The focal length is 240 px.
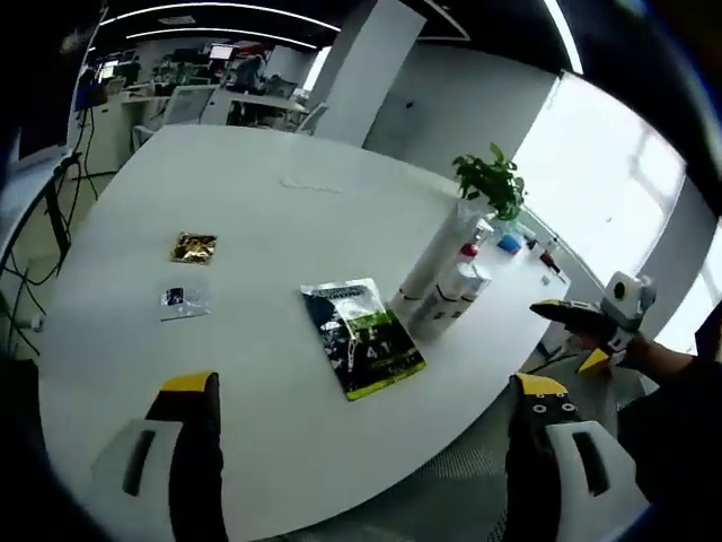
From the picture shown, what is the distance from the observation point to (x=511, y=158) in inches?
78.86

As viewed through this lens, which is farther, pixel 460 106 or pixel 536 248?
pixel 460 106

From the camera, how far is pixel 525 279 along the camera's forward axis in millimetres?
733

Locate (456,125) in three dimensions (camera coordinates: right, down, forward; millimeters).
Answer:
(1126, -1795, 2415)

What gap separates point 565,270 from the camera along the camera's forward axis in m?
1.67

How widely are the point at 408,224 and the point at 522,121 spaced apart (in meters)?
2.47

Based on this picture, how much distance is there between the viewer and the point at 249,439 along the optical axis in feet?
0.49

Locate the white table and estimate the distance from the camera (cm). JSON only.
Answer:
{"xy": [282, 226], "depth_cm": 38.8}

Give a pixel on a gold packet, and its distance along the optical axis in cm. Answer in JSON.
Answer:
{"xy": [194, 247], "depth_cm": 27.2}

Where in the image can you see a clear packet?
(181, 300)

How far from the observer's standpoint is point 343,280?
35.2 centimetres

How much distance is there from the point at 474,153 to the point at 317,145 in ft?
7.27

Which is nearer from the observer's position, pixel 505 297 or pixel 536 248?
pixel 505 297

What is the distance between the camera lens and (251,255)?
31.2cm

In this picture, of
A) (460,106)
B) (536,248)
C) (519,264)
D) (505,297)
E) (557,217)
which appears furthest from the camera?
(460,106)

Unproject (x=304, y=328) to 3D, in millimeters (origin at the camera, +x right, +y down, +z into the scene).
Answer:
(-71, 66, 265)

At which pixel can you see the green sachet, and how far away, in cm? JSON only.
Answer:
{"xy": [361, 339], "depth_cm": 27.9}

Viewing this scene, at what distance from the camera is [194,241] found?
0.28m

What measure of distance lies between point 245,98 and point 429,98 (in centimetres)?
237.0

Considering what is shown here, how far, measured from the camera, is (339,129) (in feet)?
8.83

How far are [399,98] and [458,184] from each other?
2413 millimetres
